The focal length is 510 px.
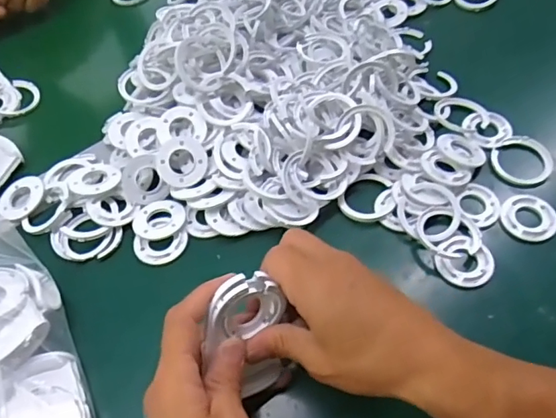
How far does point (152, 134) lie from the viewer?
46.4cm

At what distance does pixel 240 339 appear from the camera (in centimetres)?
32.2

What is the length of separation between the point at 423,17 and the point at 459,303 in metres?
0.35

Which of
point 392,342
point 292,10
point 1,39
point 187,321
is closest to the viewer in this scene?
point 392,342

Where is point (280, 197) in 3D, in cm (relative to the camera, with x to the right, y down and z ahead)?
(0.2, -0.9, 41.9)

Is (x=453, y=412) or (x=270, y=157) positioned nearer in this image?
(x=453, y=412)

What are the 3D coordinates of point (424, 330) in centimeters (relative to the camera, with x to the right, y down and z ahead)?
(8.1, 6.7, 28.1)

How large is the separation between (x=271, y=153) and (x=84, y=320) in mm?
206

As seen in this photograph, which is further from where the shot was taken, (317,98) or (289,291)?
(317,98)

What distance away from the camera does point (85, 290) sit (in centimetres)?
42.6

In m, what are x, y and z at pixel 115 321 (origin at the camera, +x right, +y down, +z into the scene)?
(-0.132, 0.091, 0.419)

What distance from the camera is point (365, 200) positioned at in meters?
0.44

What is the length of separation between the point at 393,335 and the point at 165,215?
24.1 cm

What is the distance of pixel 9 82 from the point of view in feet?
1.84

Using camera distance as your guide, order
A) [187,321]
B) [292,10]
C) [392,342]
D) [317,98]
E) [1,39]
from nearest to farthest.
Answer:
1. [392,342]
2. [187,321]
3. [317,98]
4. [292,10]
5. [1,39]

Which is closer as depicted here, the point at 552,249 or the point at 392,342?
the point at 392,342

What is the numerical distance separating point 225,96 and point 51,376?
0.903 feet

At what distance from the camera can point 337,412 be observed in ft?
1.13

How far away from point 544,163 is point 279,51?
0.27m

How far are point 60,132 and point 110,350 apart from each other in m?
0.49

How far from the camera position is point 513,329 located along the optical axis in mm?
366

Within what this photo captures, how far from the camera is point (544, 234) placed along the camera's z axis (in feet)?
1.33

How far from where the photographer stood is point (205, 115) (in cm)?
45.8
